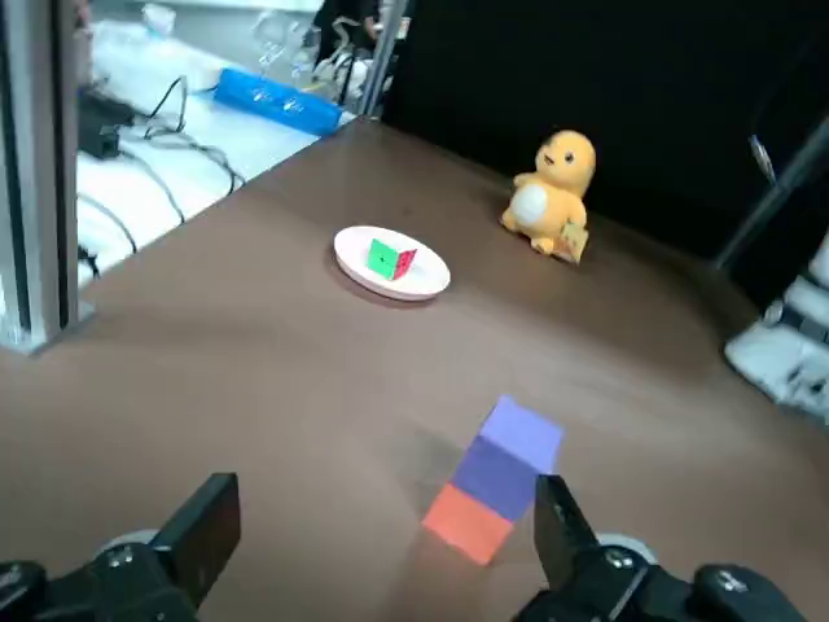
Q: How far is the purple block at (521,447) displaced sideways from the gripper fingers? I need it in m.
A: right: 0.082 metres
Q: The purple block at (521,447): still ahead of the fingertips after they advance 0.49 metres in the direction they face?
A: no
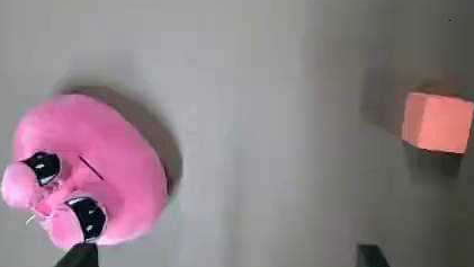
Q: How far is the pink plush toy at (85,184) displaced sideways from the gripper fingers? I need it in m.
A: left: 0.169 metres
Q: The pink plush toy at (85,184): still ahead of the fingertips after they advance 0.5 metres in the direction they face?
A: no
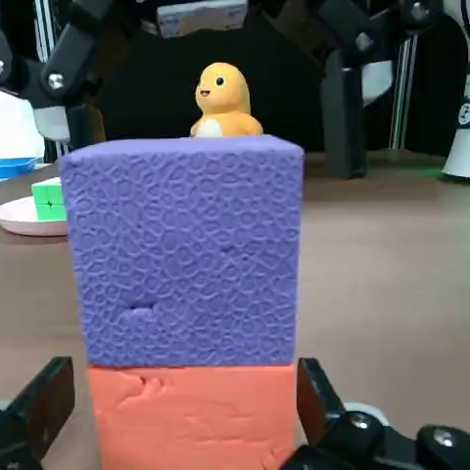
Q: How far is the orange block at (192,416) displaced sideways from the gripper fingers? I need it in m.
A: right: 0.004 metres
